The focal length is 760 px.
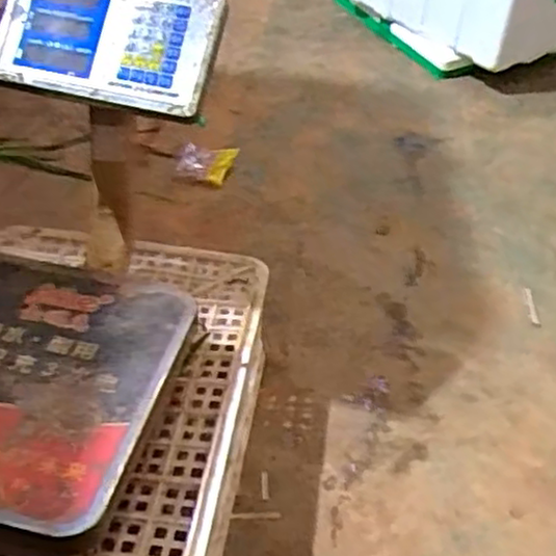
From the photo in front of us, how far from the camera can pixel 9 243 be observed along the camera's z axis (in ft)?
3.358

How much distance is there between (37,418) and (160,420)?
165 mm

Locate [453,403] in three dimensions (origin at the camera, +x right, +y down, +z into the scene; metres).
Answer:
(0.248, 0.177, 1.080)

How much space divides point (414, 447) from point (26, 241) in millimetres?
595

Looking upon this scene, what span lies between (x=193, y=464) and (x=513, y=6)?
1373 mm

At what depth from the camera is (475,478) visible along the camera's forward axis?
3.294 ft

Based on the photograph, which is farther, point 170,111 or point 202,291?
point 202,291

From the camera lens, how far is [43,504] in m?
0.644

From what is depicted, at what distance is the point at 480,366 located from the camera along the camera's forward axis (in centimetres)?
116.9

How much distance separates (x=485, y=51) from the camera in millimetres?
1824

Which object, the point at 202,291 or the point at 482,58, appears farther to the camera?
the point at 482,58

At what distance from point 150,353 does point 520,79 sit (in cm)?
144.3

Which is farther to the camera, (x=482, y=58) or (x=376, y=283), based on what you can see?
(x=482, y=58)

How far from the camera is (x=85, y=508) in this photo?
646mm

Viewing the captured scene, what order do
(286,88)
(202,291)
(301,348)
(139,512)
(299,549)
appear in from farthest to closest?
(286,88), (301,348), (202,291), (299,549), (139,512)

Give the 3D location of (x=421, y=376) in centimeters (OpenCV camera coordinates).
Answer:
(21.1, 14.5, 112.4)

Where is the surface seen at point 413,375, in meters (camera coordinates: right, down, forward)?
(0.199, 0.144, 1.126)

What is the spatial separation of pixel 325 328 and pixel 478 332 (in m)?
0.253

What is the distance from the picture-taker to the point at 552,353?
1.200 metres

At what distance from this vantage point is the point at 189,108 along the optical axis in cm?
76.5

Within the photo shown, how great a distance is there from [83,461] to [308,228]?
766 mm

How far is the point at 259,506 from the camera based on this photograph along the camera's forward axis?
37.43 inches

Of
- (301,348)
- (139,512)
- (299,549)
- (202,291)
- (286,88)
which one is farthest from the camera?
(286,88)
